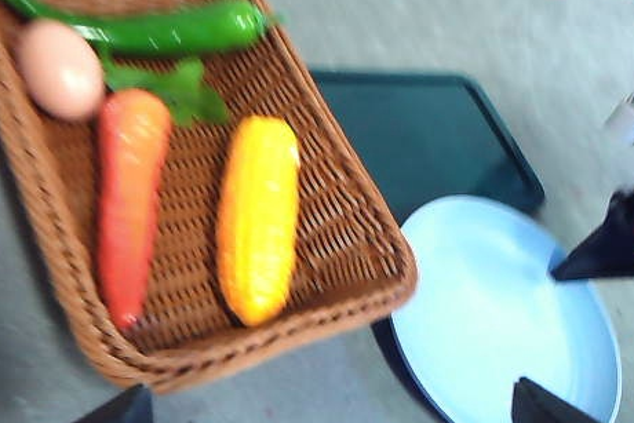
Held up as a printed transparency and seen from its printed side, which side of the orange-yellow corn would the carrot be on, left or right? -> left
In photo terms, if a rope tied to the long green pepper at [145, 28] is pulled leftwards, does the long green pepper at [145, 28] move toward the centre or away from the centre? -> away from the centre
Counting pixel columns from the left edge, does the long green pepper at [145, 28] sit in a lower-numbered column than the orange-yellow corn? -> yes
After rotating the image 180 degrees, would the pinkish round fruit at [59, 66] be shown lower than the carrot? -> yes
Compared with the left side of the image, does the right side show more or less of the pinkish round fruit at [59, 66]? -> less
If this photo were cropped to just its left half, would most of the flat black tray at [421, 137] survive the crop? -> no
